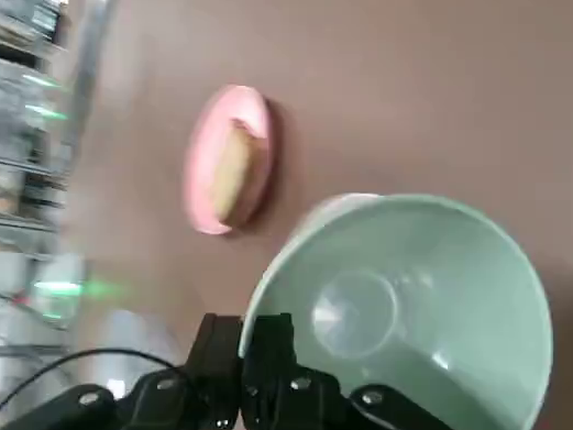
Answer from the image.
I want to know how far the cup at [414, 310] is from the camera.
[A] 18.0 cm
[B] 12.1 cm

A

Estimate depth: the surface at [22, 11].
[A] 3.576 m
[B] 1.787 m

A

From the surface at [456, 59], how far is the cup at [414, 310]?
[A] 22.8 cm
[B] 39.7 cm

A

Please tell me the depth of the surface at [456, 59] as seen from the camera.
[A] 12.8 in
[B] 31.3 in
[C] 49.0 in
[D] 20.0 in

A

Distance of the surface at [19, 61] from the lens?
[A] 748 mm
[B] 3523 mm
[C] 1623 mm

B

